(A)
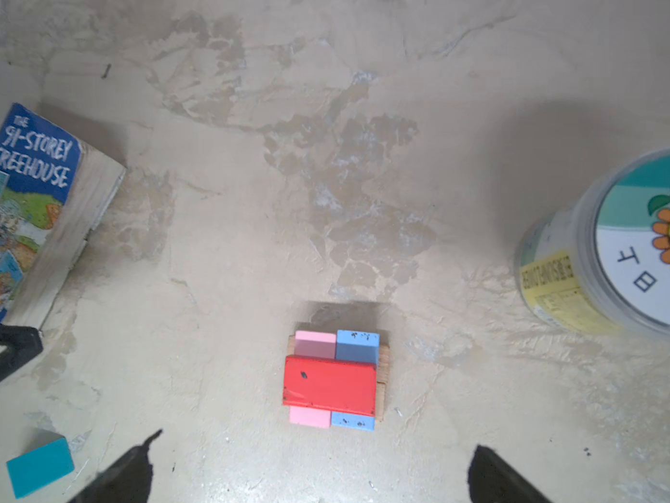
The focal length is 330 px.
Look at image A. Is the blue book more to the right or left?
left
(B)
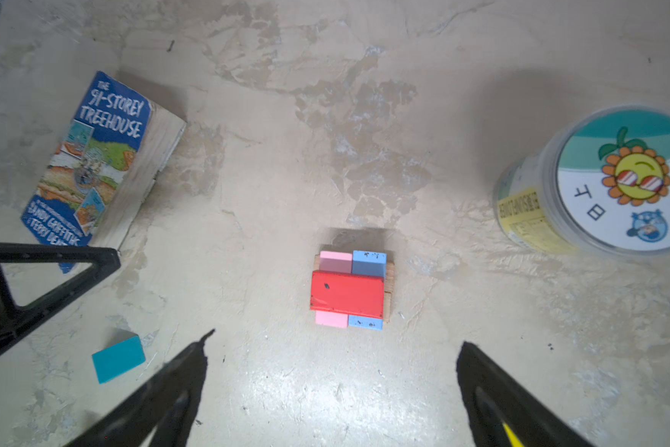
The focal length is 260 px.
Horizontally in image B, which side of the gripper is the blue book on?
left
